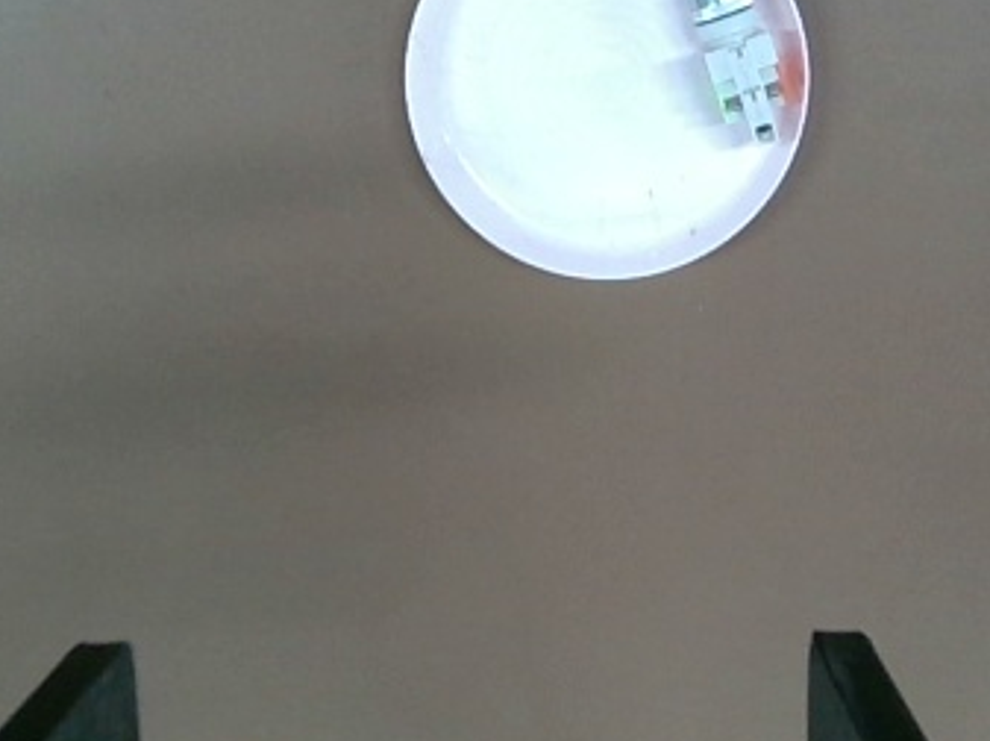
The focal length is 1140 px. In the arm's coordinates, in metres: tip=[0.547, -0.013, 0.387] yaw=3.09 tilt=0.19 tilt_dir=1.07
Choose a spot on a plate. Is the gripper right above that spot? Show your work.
Plate: pixel (565, 122)
Spot straight below the gripper: (597, 151)
Offset right in the picture ≈ -0.015 m
Offset up in the picture ≈ 0.013 m
Picture right, in the arm's axes = (cos(yaw), sin(yaw)) = (cos(3.09), sin(3.09)) = (-0.999, 0.052)
Picture up, in the arm's axes = (-sin(yaw), cos(yaw)) = (-0.052, -0.999)
Move = offset right · picture right + offset up · picture up = -0.015 · (-0.999, 0.052) + 0.013 · (-0.052, -0.999) = (0.014, -0.014) m
New position = tip + move = (0.547, -0.013) + (0.014, -0.014) = (0.561, -0.027) m
Length of the move = √(0.014² + (-0.014)²) = 0.01980 m
Lined up (within 0.02 m)? 0.01980 < 0.02, so yes
